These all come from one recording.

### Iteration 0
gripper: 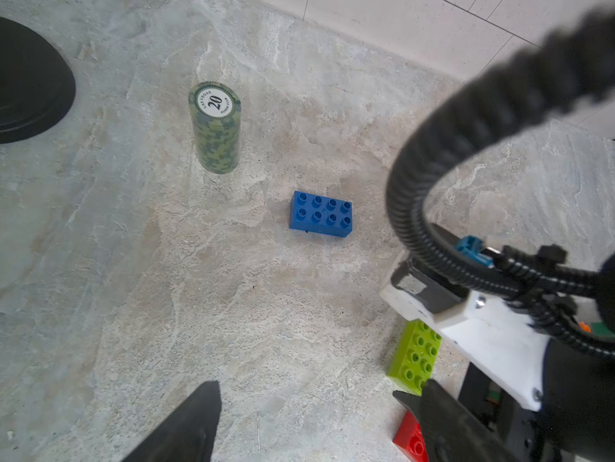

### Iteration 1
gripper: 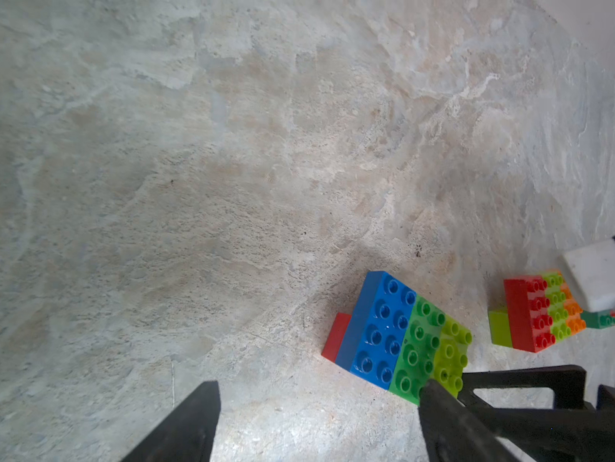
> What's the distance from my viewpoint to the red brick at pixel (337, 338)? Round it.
17 centimeters
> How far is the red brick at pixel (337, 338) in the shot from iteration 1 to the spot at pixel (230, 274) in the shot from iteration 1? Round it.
8 centimeters
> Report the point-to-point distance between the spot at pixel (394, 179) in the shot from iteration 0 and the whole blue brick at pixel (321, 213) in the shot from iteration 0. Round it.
19 centimeters
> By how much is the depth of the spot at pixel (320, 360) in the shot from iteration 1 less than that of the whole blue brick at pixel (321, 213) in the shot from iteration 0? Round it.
8 centimeters
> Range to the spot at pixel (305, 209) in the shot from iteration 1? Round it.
19 centimeters
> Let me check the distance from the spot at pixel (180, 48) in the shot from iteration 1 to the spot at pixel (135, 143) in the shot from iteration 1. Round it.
7 centimeters
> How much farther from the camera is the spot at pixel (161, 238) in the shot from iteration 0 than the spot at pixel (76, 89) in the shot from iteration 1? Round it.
8 centimeters
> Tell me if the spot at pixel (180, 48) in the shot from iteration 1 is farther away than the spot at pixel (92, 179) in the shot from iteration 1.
Yes
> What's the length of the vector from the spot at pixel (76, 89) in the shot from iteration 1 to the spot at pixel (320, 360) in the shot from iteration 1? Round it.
21 centimeters
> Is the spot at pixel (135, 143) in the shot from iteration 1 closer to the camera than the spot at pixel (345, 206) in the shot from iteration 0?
Yes
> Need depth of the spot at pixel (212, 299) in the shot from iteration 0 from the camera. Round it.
22 centimeters
